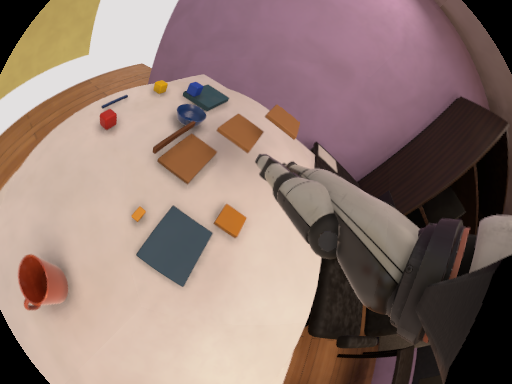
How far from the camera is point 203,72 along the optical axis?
4.215 ft

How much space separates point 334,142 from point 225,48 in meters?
1.299

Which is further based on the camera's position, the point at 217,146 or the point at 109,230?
the point at 217,146

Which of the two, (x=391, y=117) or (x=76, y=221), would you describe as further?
(x=391, y=117)

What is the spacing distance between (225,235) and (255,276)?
0.462 feet

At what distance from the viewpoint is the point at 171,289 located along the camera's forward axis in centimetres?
29.7

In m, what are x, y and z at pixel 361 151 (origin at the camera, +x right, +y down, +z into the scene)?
(0.985, -0.378, 1.343)

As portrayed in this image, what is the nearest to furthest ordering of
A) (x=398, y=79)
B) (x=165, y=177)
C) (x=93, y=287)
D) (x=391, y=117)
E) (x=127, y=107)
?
(x=93, y=287), (x=165, y=177), (x=127, y=107), (x=398, y=79), (x=391, y=117)

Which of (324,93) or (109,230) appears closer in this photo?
(109,230)

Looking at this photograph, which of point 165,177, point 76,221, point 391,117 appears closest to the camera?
point 76,221

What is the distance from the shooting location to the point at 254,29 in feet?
3.022

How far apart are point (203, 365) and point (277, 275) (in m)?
0.331

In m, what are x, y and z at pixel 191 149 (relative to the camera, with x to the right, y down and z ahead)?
(-0.210, -0.138, 0.514)

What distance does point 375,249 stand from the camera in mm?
62

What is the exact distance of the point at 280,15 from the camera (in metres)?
0.788

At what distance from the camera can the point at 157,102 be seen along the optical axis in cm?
55.9

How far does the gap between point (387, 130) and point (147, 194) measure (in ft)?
5.620

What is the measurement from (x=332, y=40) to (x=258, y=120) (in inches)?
36.60

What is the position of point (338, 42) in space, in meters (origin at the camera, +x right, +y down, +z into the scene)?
(0.622, -1.128, 0.816)

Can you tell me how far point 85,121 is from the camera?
33.1cm

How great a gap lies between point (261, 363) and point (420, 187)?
1.343 metres

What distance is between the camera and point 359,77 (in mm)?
943

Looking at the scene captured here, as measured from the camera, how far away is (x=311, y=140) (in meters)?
1.458
